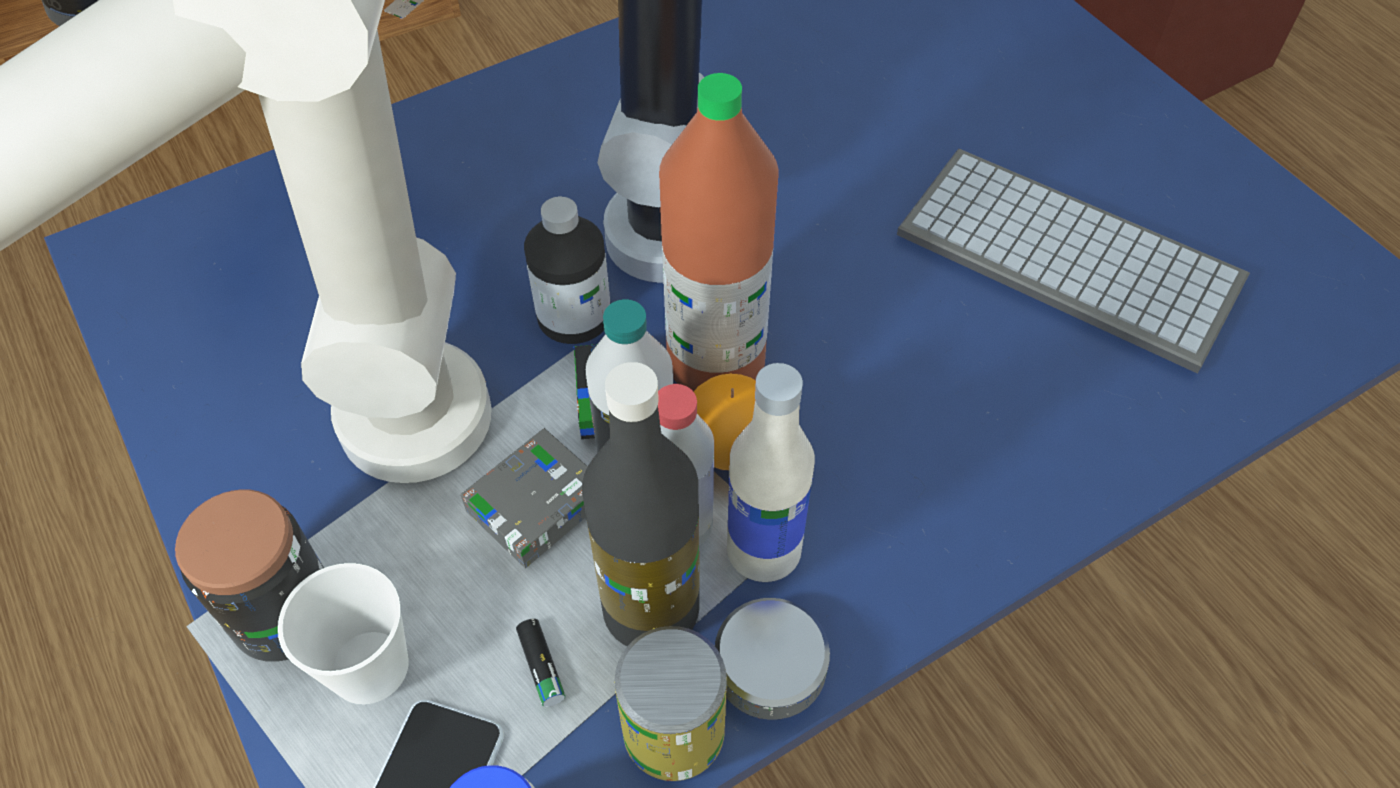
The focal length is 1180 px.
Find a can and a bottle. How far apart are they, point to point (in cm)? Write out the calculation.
Can: at (672, 702), depth ~ 76.3 cm
Bottle: at (770, 480), depth ~ 80.9 cm
Difference across the image ~ 15.5 cm
Depth difference = 80.9 - 76.3 = 4.6 cm
Straight-line distance = sqrt(difference across the image**2 + depth difference**2) = sqrt(15.5**2 + 4.6**2) = 16.2 cm
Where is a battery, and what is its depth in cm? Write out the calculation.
Location: (540, 662)
Edges: (525, 620), (555, 704)
Span in the image = sqrt((555 - 525)**2 + (704 - 620)**2) = 89 px
Physical span ~ 6.8 cm
Depth = focal length * physical span / span in the image = 1180 * 6.8 / 89 = 90.2 cm
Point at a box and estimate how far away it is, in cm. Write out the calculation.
Location: (530, 497)
Edges: (490, 533), (578, 458)
Span in the image = sqrt((578 - 490)**2 + (533 - 458)**2) = 116 px
Physical span ~ 9.4 cm
Depth = focal length * physical span / span in the image = 1180 * 9.4 / 116 = 95.6 cm
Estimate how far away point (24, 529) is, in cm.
184.8
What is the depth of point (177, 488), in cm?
98.2
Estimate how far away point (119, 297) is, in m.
1.10
